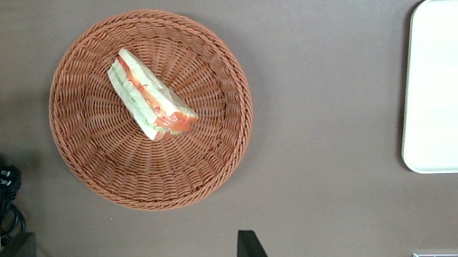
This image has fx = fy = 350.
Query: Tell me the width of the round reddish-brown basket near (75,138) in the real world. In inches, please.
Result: 11.5 in
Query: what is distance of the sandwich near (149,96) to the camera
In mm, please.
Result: 453 mm
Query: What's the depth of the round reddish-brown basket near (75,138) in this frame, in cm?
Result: 52.8 cm
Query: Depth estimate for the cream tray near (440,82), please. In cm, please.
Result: 51.6 cm
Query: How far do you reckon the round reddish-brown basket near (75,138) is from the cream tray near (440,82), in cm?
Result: 55.0 cm
